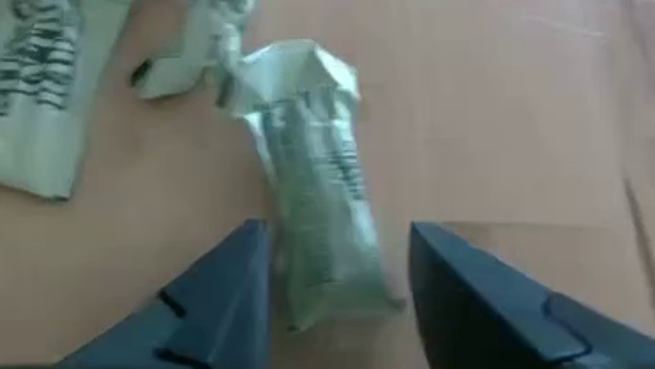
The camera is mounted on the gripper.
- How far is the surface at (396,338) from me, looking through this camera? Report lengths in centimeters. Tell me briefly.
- 11.0 centimeters, roughly.
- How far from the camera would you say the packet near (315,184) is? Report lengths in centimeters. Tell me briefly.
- Around 10.8 centimeters.
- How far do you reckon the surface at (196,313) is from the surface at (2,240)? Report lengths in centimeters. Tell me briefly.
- Estimated: 5.6 centimeters.
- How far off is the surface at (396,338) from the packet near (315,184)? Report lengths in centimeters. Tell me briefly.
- Approximately 3.2 centimeters.
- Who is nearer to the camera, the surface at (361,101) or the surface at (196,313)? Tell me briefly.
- The surface at (196,313) is closest.
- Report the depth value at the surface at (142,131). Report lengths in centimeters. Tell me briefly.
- It's about 11.5 centimeters away.
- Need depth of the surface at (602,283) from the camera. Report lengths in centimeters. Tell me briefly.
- About 12.2 centimeters.
